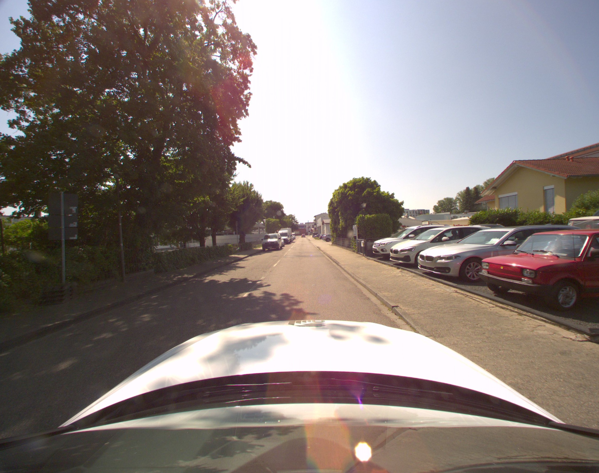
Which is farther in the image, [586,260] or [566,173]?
[566,173]

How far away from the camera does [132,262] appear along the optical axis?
9983mm

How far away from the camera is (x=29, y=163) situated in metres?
5.82

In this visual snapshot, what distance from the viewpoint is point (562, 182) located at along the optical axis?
54.6 ft

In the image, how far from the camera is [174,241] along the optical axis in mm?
17962

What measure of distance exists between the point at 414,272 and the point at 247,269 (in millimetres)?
7533

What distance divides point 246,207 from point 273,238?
463 centimetres

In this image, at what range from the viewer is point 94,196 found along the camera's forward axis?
811cm

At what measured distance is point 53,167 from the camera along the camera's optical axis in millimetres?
6047

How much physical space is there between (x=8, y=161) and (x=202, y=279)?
618cm

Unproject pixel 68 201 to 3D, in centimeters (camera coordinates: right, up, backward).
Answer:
(-676, 97, -644)

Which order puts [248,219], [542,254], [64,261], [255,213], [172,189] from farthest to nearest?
[255,213]
[248,219]
[172,189]
[64,261]
[542,254]

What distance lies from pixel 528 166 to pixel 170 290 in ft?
86.7

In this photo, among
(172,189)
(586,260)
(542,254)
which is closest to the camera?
(586,260)

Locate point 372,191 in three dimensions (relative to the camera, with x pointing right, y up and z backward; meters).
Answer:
(5.54, 3.52, -18.13)

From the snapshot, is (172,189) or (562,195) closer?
(172,189)

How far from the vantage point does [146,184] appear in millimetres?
8282

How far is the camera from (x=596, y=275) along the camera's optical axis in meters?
3.83

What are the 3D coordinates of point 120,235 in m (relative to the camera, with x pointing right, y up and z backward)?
(-7.00, -0.01, -8.57)

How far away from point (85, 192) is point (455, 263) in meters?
12.0

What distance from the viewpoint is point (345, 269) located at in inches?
389

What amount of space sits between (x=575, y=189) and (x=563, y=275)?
20542 mm
